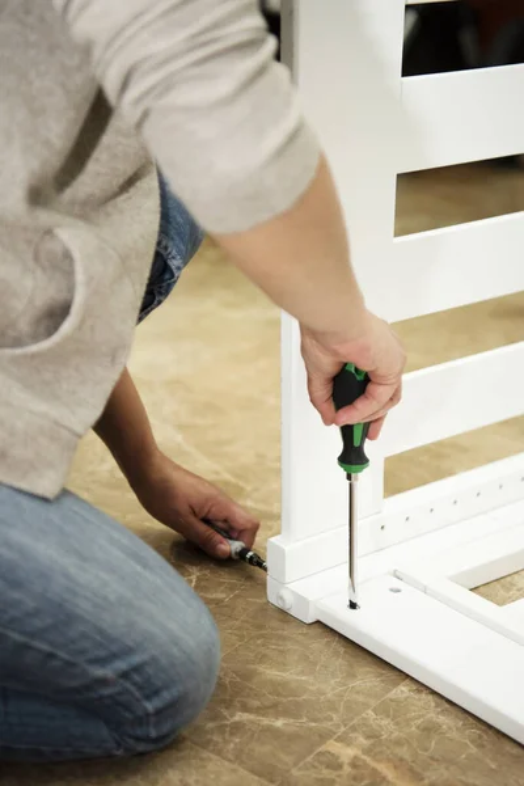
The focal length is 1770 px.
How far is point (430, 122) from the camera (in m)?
1.596
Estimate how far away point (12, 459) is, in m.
1.333
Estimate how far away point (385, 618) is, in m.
1.604
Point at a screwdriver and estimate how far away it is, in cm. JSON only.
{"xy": [351, 460], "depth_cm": 154.7}
